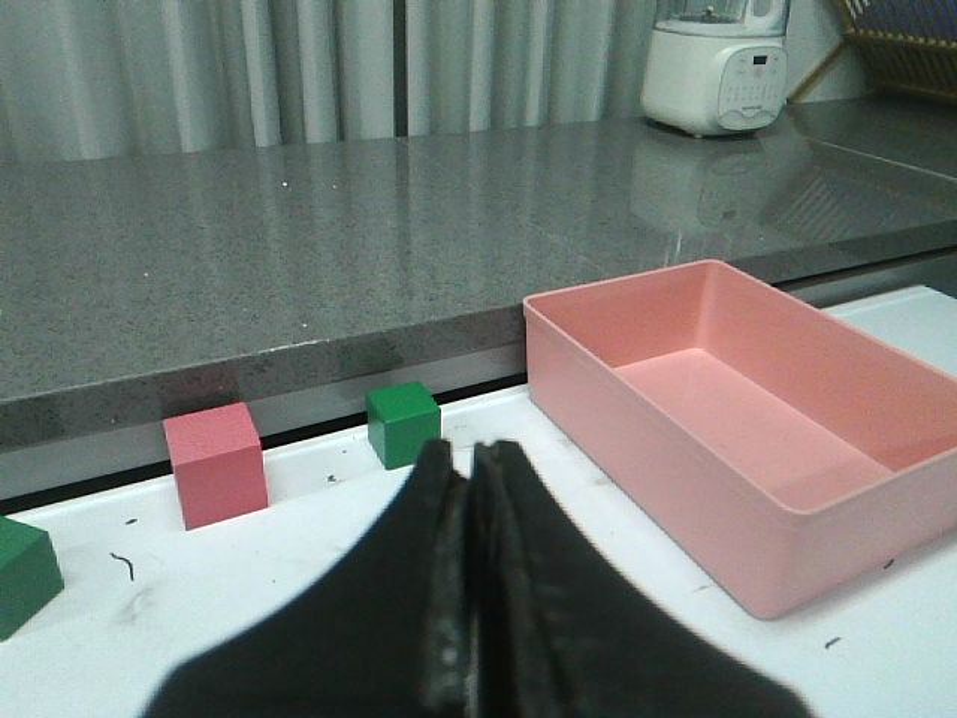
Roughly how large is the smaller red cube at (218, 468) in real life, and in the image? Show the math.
Real size: about 8.2 cm
Edges: (206, 409), (229, 516)
Apparent size = sqrt((229 - 206)^2 + (516 - 409)^2) = 109 px
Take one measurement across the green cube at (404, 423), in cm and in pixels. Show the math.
Real size: about 6.3 cm
Edges: (368, 431), (440, 417)
Apparent size = sqrt((440 - 368)^2 + (431 - 417)^2) = 73 px
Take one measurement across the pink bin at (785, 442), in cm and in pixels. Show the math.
Real size: about 31.8 cm
Edges: (629, 277), (905, 548)
Apparent size = sqrt((905 - 629)^2 + (548 - 277)^2) = 387 px
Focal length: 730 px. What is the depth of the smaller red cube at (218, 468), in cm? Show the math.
Distance from the camera = focal length * real size / apparent size = 730 * 8.2 / 109 = 54.9 cm
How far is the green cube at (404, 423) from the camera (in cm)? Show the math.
Distance from the camera = focal length * real size / apparent size = 730 * 6.3 / 73 = 63.0 cm
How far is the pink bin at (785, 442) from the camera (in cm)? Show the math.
Distance from the camera = focal length * real size / apparent size = 730 * 31.8 / 387 = 60.0 cm
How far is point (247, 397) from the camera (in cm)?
59.1
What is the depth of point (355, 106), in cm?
117.2
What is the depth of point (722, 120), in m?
1.221
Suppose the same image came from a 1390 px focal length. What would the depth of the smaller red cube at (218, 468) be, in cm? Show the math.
Distance from the camera = focal length * real size / apparent size = 1390 * 8.2 / 109 = 104.6 cm
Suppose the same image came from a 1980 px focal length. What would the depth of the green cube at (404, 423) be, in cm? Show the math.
Distance from the camera = focal length * real size / apparent size = 1980 * 6.3 / 73 = 170.9 cm
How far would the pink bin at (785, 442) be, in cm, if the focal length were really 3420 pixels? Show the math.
Distance from the camera = focal length * real size / apparent size = 3420 * 31.8 / 387 = 281.0 cm
